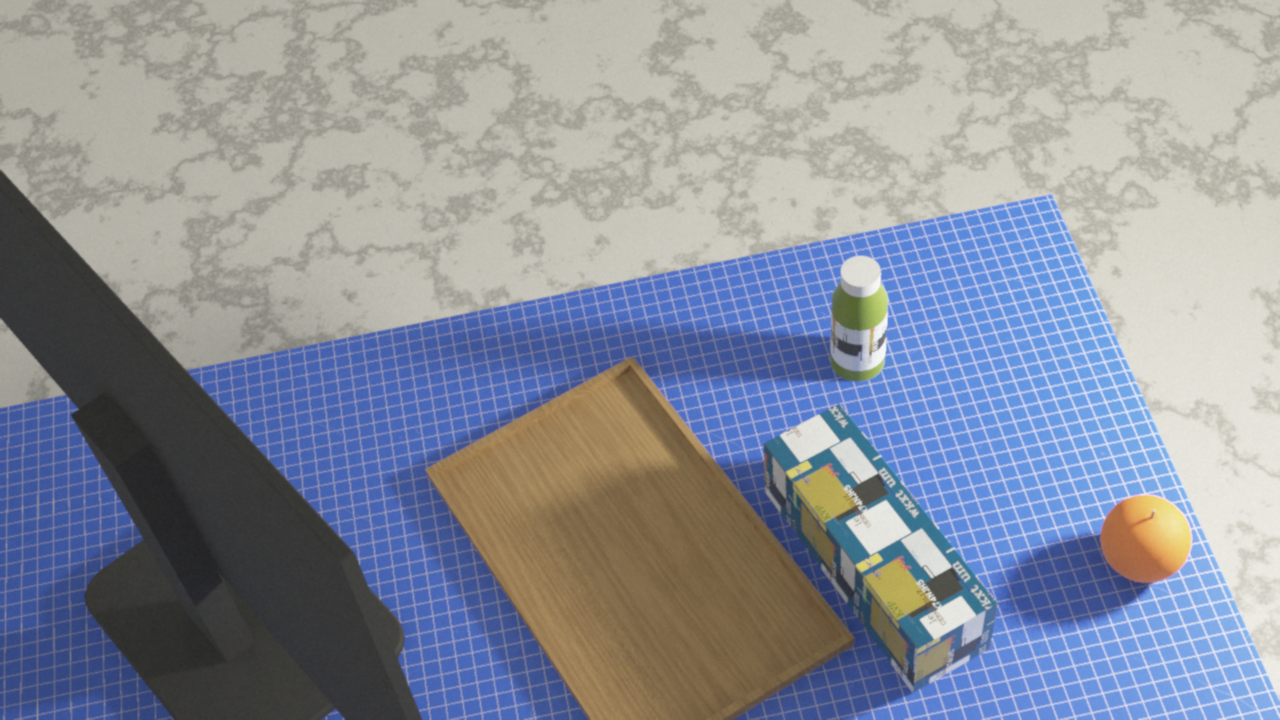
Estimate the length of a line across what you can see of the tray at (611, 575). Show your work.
Actual size ~ 19.5 cm
Edges: (529, 630), (738, 491)
Apparent size = sqrt((738 - 529)**2 + (630 - 491)**2) = 251 px
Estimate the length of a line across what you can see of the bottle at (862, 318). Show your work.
Actual size ~ 4.2 cm
Edges: (831, 318), (886, 319)
Apparent size = sqrt((886 - 831)**2 + (319 - 318)**2) = 55 px
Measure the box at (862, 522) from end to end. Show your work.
Actual size ~ 21.1 cm
Edges: (794, 428), (965, 662)
Apparent size = sqrt((965 - 794)**2 + (662 - 428)**2) = 290 px
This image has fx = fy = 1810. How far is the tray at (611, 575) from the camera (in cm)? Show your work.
Depth = focal length * actual size / apparent size = 1810 * 19.5 / 251 = 140.6 cm
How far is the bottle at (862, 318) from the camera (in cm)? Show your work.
Depth = focal length * actual size / apparent size = 1810 * 4.2 / 55 = 138.2 cm
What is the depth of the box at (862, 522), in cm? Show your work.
Depth = focal length * actual size / apparent size = 1810 * 21.1 / 290 = 131.7 cm
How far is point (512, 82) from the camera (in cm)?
261.4
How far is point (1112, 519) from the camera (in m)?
1.314
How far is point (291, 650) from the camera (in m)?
1.210
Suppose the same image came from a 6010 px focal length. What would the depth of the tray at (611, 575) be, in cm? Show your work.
Depth = focal length * actual size / apparent size = 6010 * 19.5 / 251 = 466.9 cm
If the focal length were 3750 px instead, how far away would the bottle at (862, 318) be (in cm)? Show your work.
Depth = focal length * actual size / apparent size = 3750 * 4.2 / 55 = 286.4 cm
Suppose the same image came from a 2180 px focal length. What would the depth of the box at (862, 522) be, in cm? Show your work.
Depth = focal length * actual size / apparent size = 2180 * 21.1 / 290 = 158.6 cm
